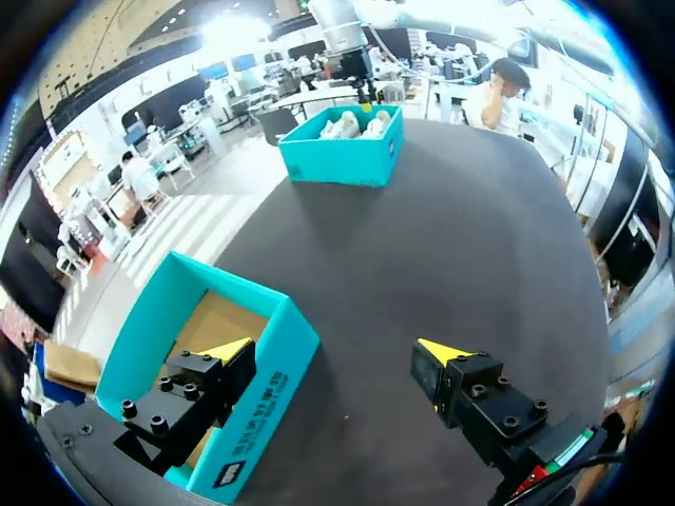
At what distance from the camera does the spot at pixel column 354, row 368 appear? Answer in metres. Answer in JSON.
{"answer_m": 0.30}

depth from camera for the spot at pixel column 320, row 72
Answer in metres. Answer in JSON.
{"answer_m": 4.20}

is the spot at pixel column 496, row 250 further away than 0.89 m from cam
Answer in JSON.
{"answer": false}

Depth comparison between the spot at pixel column 196, row 196 and the spot at pixel column 219, row 211: which is farther? Answer in JSON.
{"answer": "spot at pixel column 196, row 196"}

depth of the spot at pixel column 247, row 156
Answer in metres. Answer in JSON.
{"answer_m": 3.04}

